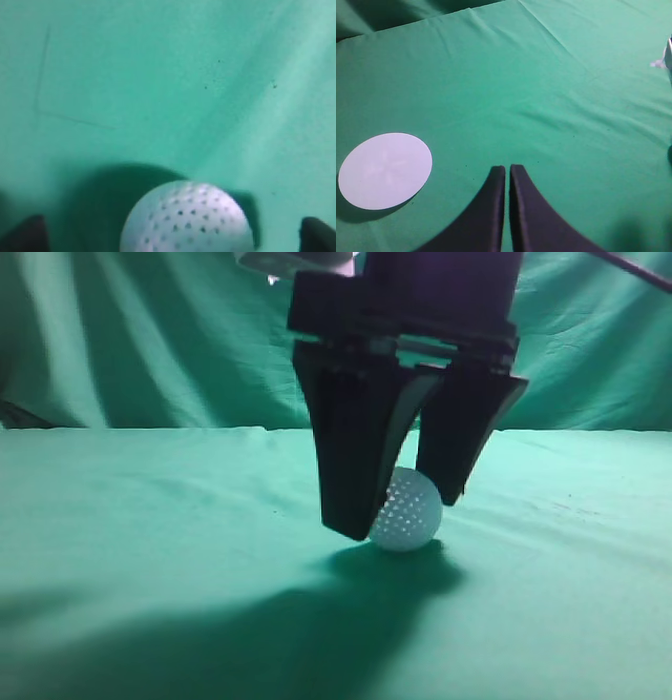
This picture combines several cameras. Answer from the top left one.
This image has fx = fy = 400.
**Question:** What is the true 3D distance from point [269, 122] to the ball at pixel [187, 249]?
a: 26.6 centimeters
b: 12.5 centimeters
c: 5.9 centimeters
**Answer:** c

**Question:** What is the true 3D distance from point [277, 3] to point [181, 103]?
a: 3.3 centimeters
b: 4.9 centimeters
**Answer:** b

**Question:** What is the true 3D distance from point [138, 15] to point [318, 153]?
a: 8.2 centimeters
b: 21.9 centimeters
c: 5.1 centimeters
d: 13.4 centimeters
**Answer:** a

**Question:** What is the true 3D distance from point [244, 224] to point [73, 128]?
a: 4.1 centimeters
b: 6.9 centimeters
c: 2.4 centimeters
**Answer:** b

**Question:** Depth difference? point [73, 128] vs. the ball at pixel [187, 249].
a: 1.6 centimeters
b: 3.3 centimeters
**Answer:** b

